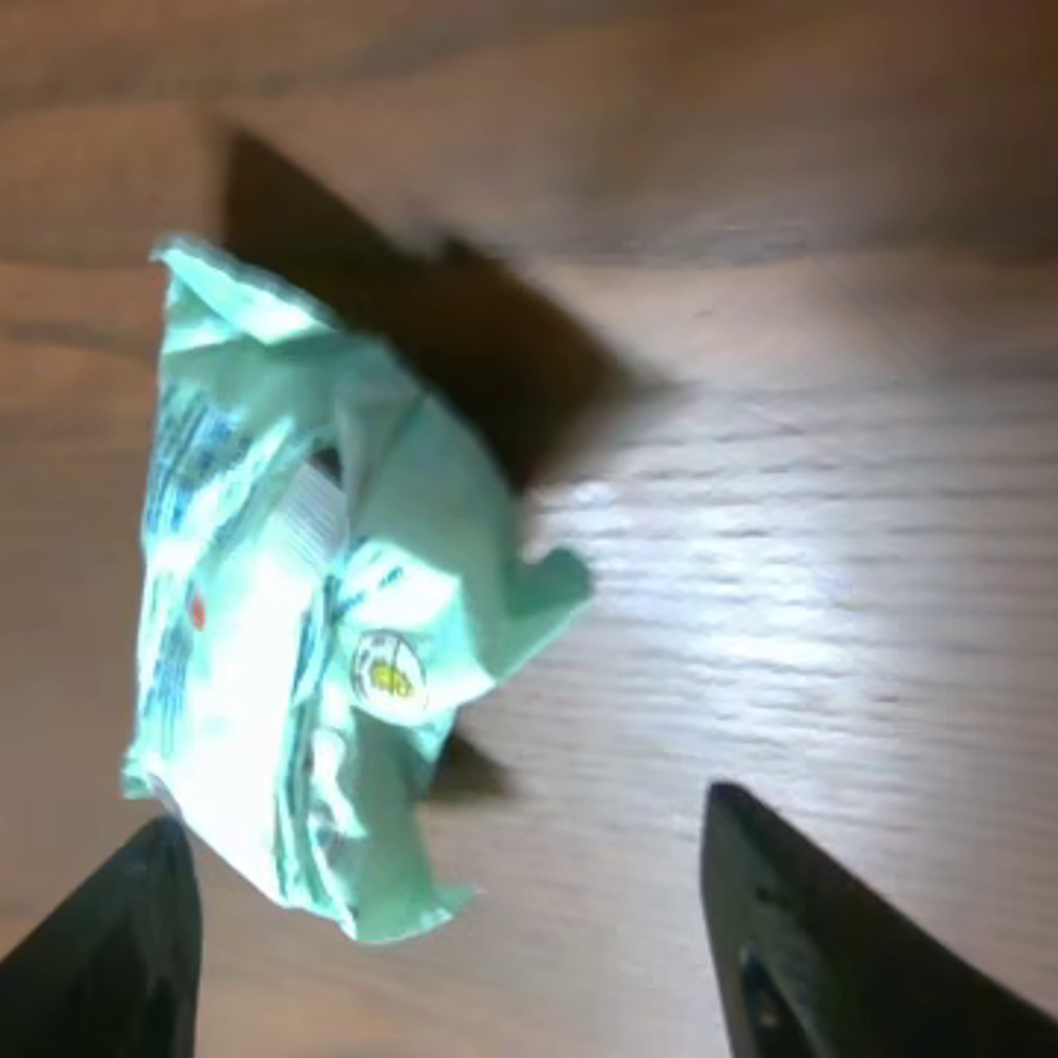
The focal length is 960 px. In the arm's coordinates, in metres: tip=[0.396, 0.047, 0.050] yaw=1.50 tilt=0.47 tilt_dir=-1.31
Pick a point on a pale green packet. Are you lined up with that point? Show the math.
Pale green packet: at (348, 603)
Where the gripper would land: (552, 642)
Offset right in the image: about -0.023 m
Offset up in the image: about 0.008 m
Image right, in the arm's axes = (cos(yaw), sin(yaw)) = (cos(1.50), sin(1.50)) = (0.071, 0.997)
Image up, in the arm's axes = (-sin(yaw), cos(yaw)) = (-0.997, 0.071)
Move = offset right * image right + offset up * image up = -0.023 * (0.071, 0.997) + 0.008 * (-0.997, 0.071) = (-0.010, -0.022) m
Target = tip + move = (0.396, 0.047) + (-0.010, -0.022) = (0.386, 0.025) m
Length of the move = sqrt((-0.010)^2 + (-0.022)^2) = 0.024 m
Lined up (within 0.02 m)? 0.024 >= 0.02, so no
